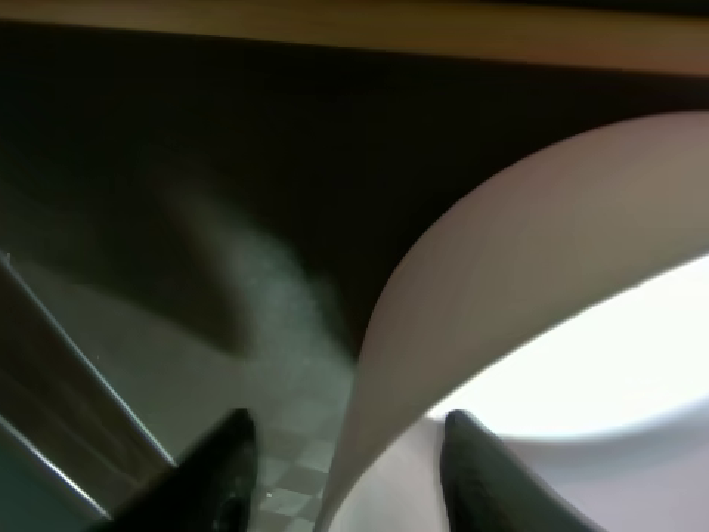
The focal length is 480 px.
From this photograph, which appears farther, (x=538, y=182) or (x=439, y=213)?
(x=439, y=213)

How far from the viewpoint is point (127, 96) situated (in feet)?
0.235

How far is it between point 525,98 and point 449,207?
2.1 cm

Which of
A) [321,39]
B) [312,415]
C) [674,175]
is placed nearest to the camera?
[674,175]

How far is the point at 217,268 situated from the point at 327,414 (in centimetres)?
4.7

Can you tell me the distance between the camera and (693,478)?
11.6cm

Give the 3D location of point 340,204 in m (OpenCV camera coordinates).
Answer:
(-0.003, -0.011, 0.084)

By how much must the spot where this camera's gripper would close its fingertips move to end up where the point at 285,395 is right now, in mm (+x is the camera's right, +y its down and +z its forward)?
(-13, -4, 15)

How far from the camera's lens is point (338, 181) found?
8.1 centimetres

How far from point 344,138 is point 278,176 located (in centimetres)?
1.3

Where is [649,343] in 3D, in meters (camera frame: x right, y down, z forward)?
(0.064, 0.017, 0.104)

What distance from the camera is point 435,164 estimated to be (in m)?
0.081

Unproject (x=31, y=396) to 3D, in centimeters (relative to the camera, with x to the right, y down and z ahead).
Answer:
(-7.2, 2.9, 10.4)

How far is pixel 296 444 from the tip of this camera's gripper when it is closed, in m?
0.030

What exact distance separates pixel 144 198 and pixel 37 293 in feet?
0.104

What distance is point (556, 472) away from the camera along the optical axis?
12.3 centimetres

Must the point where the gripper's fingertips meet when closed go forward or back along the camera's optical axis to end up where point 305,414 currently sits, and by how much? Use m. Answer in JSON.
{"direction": "forward", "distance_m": 0.020}

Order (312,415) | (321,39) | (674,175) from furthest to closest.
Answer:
(312,415)
(321,39)
(674,175)

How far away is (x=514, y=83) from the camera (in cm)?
7.4

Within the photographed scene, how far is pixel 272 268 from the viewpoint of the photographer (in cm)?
9.1

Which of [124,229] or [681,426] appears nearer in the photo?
[124,229]

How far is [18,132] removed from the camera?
0.073m

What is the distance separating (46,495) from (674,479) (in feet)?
0.517

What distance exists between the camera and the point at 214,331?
0.098 metres

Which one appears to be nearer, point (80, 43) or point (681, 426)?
point (80, 43)

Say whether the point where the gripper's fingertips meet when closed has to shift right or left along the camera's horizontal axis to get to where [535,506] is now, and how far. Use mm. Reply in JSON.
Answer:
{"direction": "right", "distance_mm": 27}

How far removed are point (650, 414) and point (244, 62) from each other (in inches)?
4.75
